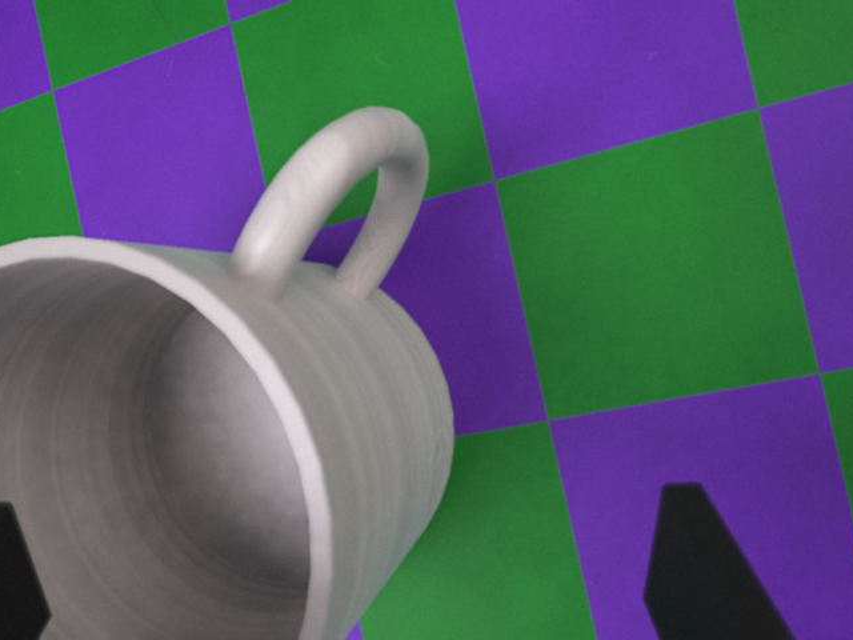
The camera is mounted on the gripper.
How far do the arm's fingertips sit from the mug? It's 10.5 centimeters.
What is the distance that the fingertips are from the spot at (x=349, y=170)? 5.6 centimeters, roughly.
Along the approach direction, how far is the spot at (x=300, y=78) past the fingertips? 11.3 centimeters in the pointing direction.
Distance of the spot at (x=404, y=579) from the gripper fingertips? The spot at (x=404, y=579) is 8.5 centimeters away.
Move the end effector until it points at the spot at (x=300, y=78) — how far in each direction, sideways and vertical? Move 1.7 centimeters left and 5.1 centimeters up.
